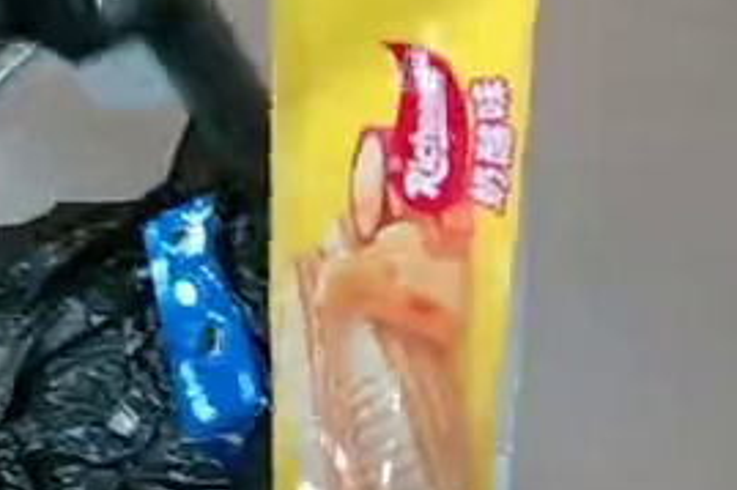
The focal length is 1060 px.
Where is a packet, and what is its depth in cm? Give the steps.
Location: (406, 12)
Endpoints: (275, 446), (494, 446)
Apparent span = 494 - 275 = 219 px
True span ≈ 2.3 cm
Distance from the camera = focal length × true span / apparent span = 1060 × 2.3 / 219 = 11.1 cm
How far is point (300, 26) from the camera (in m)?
0.11
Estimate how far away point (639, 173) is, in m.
0.70
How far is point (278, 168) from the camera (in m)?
0.11
